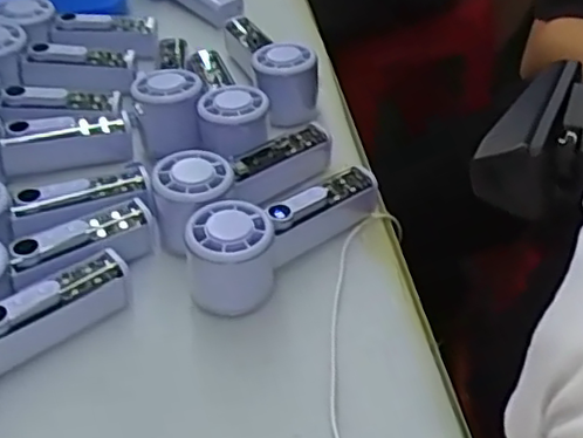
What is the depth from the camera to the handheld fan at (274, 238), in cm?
52.2
